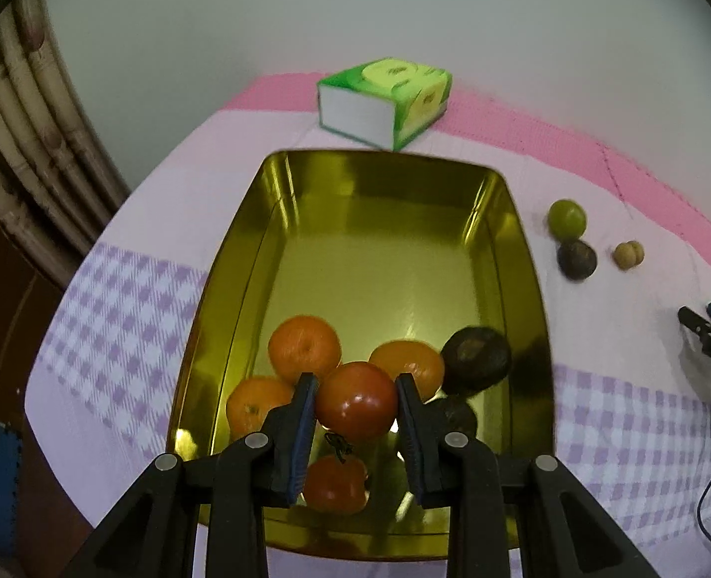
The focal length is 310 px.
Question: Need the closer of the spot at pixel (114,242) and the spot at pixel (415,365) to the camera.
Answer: spot at pixel (415,365)

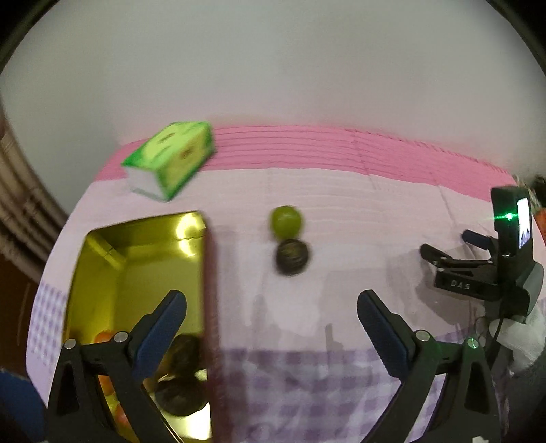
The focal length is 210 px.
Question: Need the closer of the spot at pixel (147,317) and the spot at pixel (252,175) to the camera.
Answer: spot at pixel (147,317)

